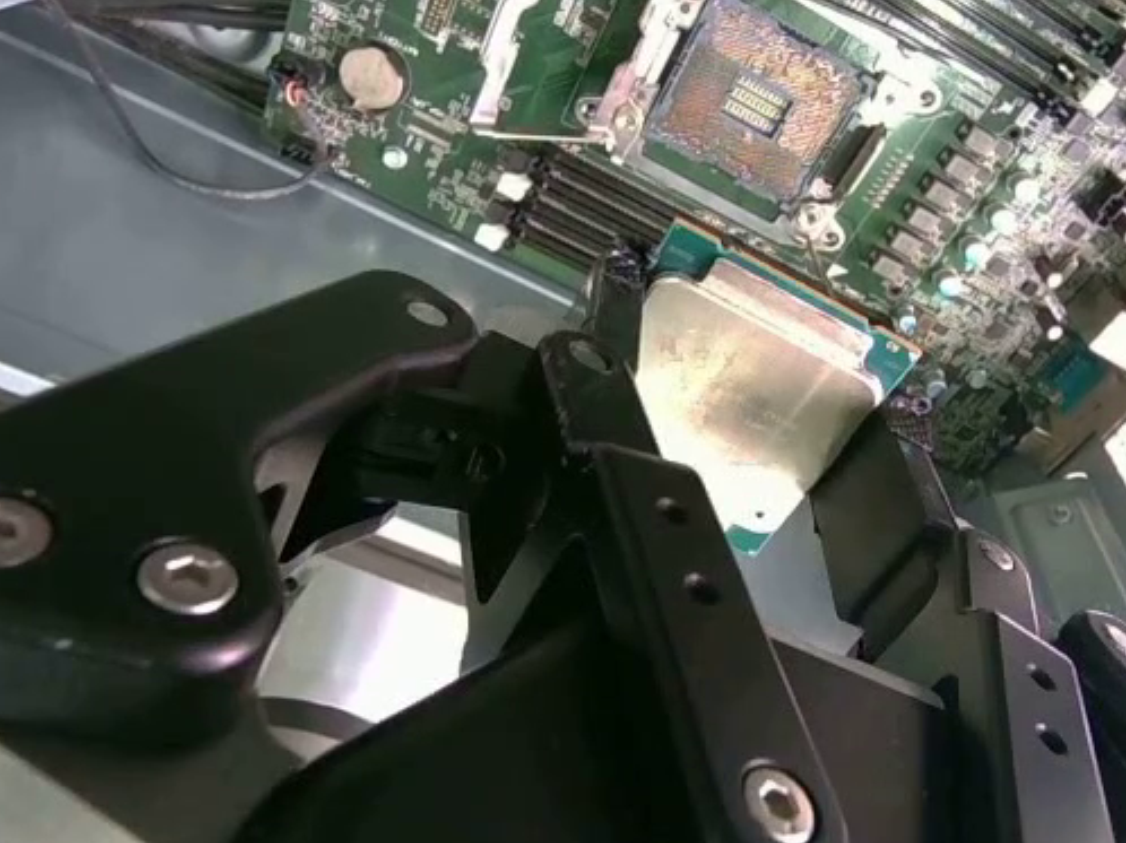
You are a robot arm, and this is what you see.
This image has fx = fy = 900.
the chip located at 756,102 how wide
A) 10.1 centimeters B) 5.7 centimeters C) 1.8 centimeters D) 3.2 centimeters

B

